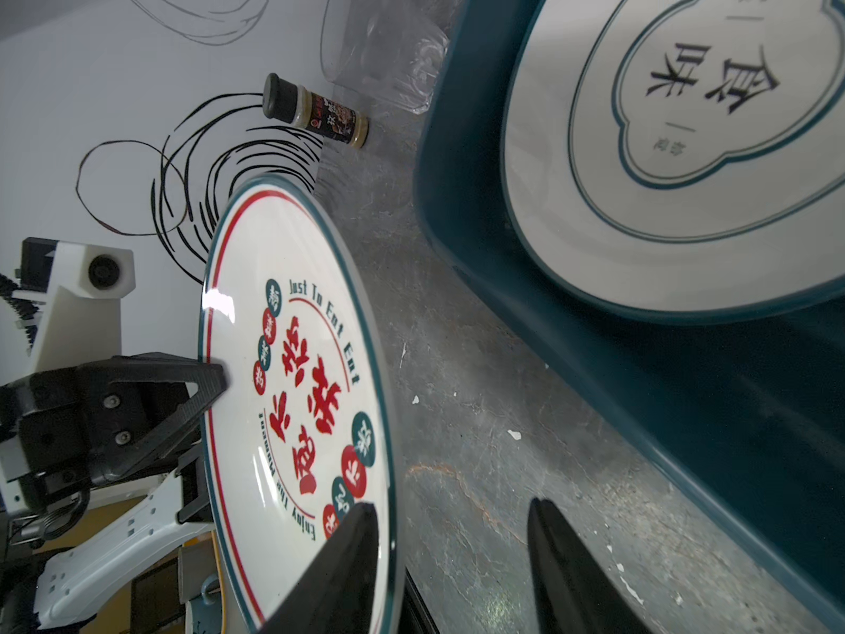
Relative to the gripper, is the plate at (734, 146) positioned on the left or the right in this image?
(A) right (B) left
(A) right
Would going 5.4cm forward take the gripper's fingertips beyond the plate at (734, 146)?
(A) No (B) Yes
(A) No
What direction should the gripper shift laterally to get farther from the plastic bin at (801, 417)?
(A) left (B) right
(A) left
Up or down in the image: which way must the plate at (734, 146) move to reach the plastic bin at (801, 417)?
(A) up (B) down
(B) down
